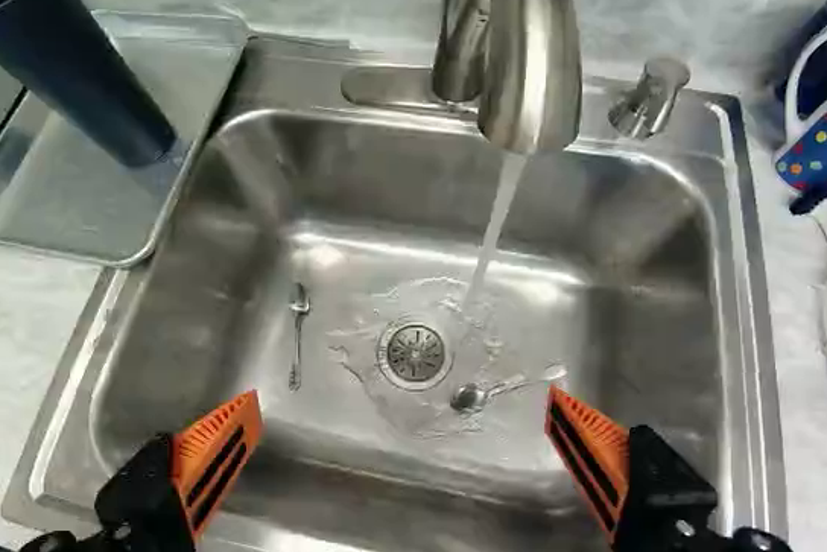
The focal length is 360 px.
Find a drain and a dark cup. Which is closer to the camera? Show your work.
Drain: at (414, 361), depth ≈ 54.7 cm
Dark cup: at (9, 2), depth ≈ 23.0 cm
Depths: 23.0 < 54.7
Closer: dark cup
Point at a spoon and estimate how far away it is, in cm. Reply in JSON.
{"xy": [300, 303], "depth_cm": 55.8}
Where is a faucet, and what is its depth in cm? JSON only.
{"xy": [505, 55], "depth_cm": 17.5}
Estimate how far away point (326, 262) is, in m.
0.57
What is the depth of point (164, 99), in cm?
41.8
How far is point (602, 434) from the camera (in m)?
0.14
